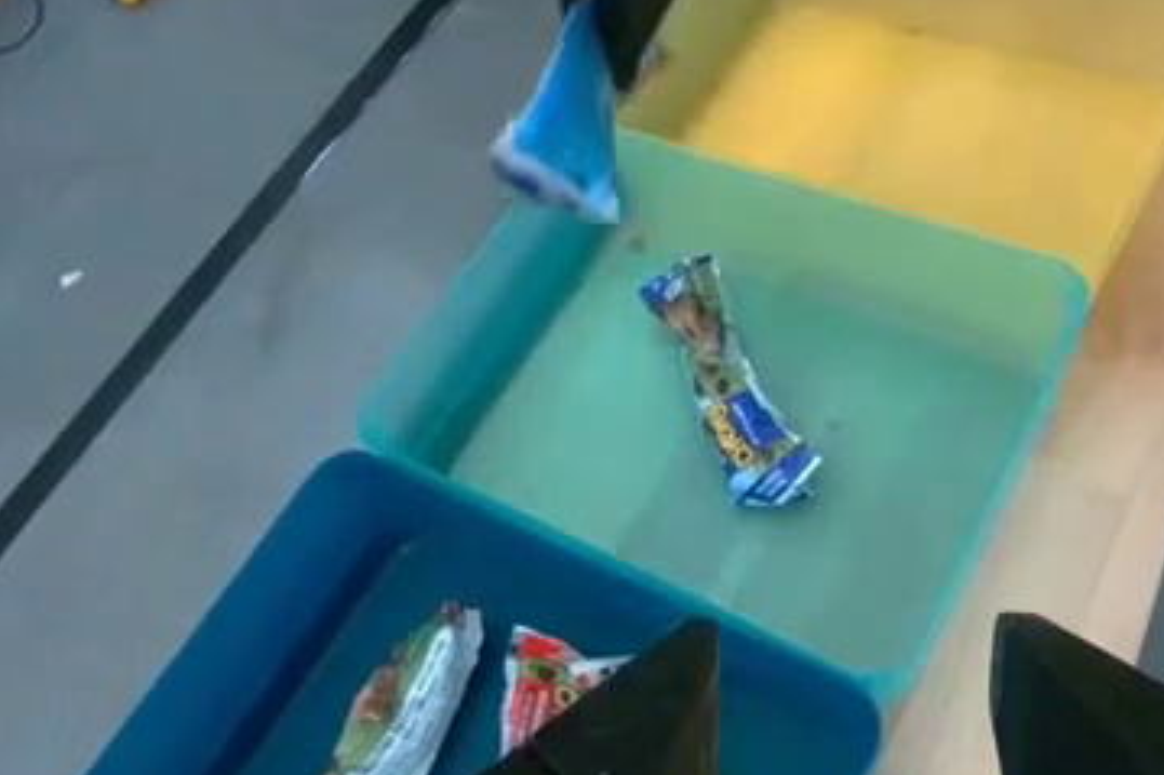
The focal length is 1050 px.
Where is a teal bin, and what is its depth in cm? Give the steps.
Position in the image: (902, 319)
Edges: (490, 239), (1006, 499)
Span in the image = √((1006 - 490)² + (499 - 239)²) = 578 px
Physical span ≈ 25.7 cm
Depth = focal length · physical span / span in the image = 1050 · 25.7 / 578 = 46.7 cm
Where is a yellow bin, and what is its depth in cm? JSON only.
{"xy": [938, 63], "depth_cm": 56.0}
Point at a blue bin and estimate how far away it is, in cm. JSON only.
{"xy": [384, 546], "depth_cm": 46.9}
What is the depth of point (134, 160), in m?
2.055
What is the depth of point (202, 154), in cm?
202.0
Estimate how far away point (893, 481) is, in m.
0.451
